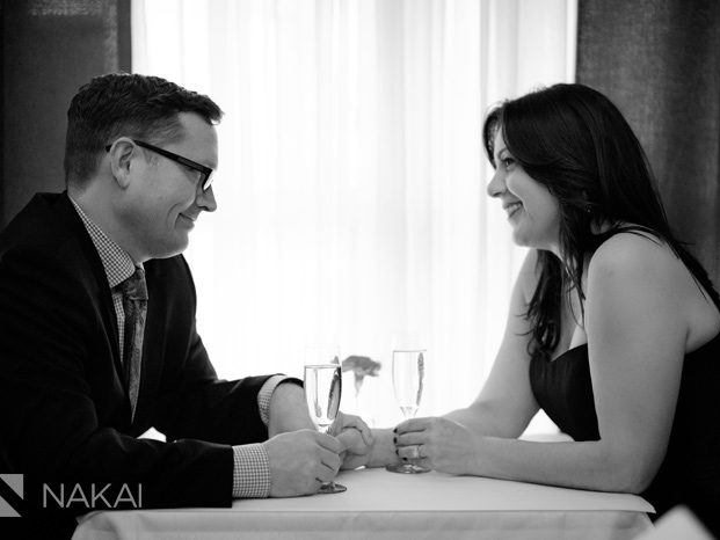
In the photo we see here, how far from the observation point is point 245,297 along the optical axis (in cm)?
367

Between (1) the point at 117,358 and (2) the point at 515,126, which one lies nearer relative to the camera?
(1) the point at 117,358

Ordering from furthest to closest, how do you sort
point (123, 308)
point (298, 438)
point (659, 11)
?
point (659, 11) > point (123, 308) > point (298, 438)

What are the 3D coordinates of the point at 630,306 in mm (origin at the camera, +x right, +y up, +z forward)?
(553, -75, 1752)

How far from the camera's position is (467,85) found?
12.1ft

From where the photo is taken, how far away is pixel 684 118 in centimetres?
362

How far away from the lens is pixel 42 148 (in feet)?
11.9

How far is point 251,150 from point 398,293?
2.88 feet

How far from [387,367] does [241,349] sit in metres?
0.62

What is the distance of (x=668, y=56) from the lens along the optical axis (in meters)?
3.62

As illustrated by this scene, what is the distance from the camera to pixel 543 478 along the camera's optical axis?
1657 mm

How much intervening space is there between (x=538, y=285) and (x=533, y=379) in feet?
0.86

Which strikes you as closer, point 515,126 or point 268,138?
point 515,126

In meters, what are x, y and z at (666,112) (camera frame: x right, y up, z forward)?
(1.30, 0.66, 3.62)

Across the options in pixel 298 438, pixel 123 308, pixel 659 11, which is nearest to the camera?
pixel 298 438

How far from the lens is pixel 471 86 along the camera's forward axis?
3686 mm

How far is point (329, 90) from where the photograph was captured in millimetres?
3691

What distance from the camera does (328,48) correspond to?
3.69 meters

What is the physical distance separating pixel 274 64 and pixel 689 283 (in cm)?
229

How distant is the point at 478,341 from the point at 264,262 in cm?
97

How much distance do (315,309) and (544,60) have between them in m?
1.45

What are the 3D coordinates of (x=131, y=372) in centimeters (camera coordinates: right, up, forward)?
(-51, -23, 195)

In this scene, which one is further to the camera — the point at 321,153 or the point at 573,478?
the point at 321,153
